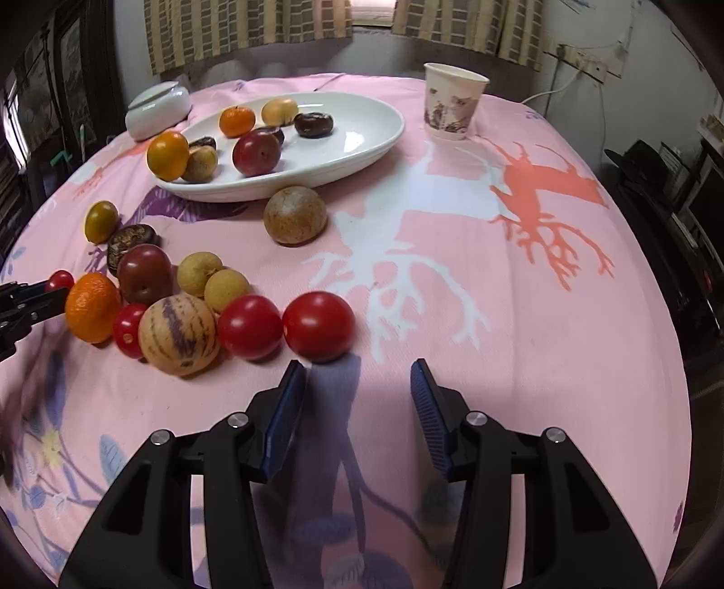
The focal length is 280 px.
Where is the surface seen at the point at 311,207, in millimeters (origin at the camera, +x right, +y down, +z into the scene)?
(-28, -54, 161)

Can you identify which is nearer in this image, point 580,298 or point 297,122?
point 580,298

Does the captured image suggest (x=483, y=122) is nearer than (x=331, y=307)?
No

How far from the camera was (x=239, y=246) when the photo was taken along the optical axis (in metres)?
0.173

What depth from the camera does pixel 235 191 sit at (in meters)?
0.159

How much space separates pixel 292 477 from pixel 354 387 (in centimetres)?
5.0

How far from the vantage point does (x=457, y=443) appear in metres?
0.069

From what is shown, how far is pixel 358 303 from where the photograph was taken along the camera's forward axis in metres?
0.145

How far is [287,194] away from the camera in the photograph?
0.523 ft

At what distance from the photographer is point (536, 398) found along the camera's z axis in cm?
11.0

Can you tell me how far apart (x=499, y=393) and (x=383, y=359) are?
5.9 centimetres

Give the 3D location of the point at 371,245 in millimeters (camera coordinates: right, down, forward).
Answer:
(8, -31, 169)

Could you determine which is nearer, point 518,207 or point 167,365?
point 167,365

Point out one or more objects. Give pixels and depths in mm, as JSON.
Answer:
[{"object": "printed paper cup", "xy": [453, 102], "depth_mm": 229}, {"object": "glossy white oval ceramic platter", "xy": [362, 136], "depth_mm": 254}, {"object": "matt pink printed cloth", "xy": [453, 281], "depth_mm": 151}]

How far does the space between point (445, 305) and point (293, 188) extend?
4.51 inches

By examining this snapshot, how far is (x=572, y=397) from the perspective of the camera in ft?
0.354

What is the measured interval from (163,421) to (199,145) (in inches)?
9.63

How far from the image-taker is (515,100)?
2.253ft
